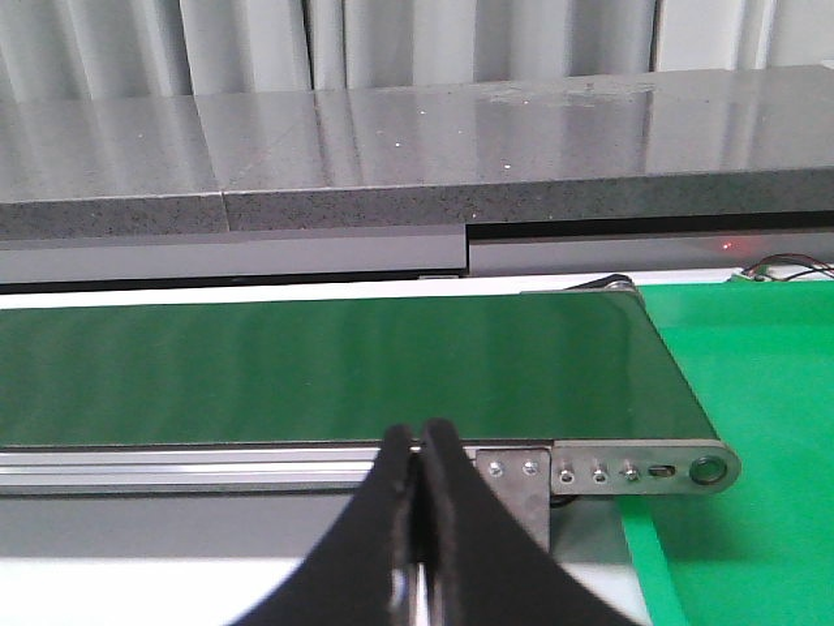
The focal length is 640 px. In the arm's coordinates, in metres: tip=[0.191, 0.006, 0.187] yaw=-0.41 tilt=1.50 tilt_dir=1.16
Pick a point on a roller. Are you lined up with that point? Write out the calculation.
Roller: pixel (710, 471)
Spot straight below the gripper: below the picture
Error right in the picture ≈ 0.123 m
Error up in the picture ≈ 0.138 m
Picture right, in the arm's axes = (cos(yaw), sin(yaw)) = (cos(-0.41), sin(-0.41)) = (0.917, -0.399)
Picture up, in the arm's axes = (-sin(yaw), cos(yaw)) = (0.399, 0.917)
Move = error right × picture right + error up × picture up = 0.123 × (0.917, -0.399) + 0.138 × (0.399, 0.917) = (0.168, 0.077) m
New position = tip + move = (0.191, 0.006) + (0.168, 0.077) = (0.359, 0.083) m
Distance to move = √(0.168² + 0.077²) = 0.185 m
Lined up (within 0.02 m)? 0.185 ≥ 0.02, so no
